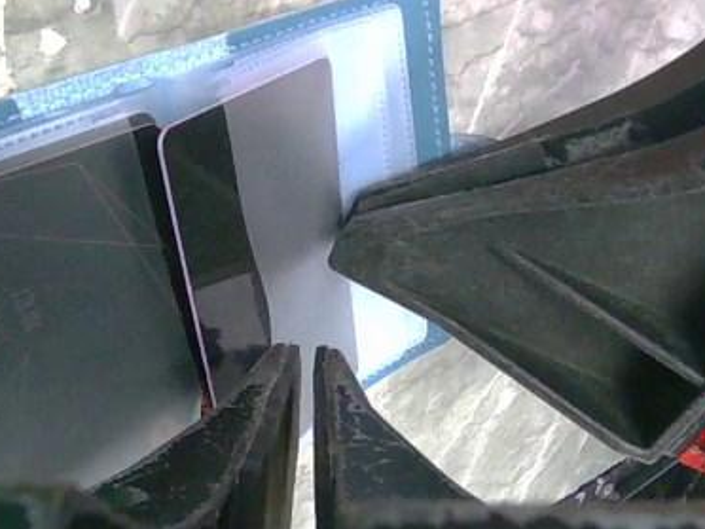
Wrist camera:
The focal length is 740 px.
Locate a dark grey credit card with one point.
(14, 328)
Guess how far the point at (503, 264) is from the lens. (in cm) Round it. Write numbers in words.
Sixteen centimetres.
